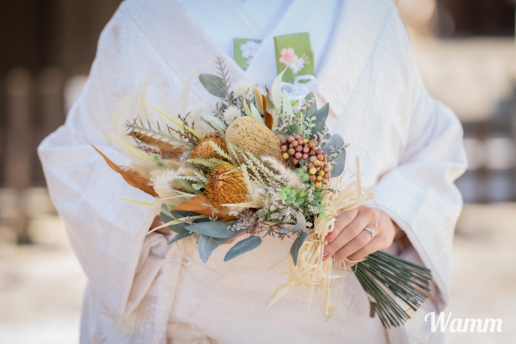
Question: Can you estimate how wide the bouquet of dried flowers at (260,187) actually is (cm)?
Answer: 23.0

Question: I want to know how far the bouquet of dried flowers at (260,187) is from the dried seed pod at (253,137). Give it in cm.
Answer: 5.7

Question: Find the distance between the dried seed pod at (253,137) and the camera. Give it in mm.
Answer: 784

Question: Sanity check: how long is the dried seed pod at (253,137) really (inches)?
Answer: 3.3

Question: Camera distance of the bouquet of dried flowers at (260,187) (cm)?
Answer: 78.3

